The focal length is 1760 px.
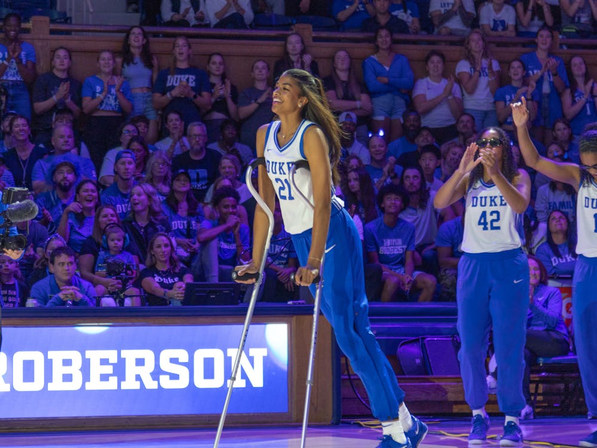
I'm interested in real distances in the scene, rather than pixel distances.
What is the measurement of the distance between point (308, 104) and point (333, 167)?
42 cm

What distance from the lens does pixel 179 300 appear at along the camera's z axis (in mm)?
13703

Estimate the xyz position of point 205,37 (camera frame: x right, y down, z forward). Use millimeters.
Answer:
(-1087, -2177, 20609)

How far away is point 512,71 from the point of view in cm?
2064

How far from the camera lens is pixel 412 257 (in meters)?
16.8

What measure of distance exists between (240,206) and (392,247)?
1.49m

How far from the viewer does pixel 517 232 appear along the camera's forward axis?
35.8 feet

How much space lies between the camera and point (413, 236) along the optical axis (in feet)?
55.3

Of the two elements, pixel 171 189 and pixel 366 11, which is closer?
pixel 171 189

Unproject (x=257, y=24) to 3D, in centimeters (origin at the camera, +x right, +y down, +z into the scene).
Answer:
(-51, -243, 2150)

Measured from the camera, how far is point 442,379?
1297 centimetres

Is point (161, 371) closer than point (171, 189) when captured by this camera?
Yes

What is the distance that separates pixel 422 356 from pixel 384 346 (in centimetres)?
60

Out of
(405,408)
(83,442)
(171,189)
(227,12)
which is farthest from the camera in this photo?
(227,12)

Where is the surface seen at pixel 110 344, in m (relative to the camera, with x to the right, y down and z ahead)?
(-1.26, 0.81, 11.79)

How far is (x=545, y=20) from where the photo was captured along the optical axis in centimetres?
2278

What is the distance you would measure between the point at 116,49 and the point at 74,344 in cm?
844

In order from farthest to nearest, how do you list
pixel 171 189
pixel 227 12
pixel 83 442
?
pixel 227 12 > pixel 171 189 > pixel 83 442

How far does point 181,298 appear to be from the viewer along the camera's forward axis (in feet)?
45.1

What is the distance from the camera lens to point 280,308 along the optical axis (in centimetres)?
1213

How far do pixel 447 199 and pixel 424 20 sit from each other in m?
11.7

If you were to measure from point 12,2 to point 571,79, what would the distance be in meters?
6.79

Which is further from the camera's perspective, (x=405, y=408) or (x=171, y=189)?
(x=171, y=189)
